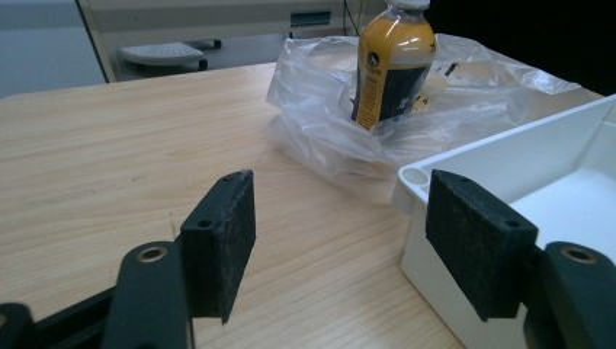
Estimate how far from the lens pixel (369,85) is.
roughly 25.1 cm
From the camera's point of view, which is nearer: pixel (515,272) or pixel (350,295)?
pixel (515,272)
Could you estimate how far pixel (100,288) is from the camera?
roughly 20.8 cm
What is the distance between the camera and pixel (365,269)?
roughly 23.3 cm
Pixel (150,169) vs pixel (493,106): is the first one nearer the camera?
no
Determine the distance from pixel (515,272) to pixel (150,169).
roughly 29.9 cm
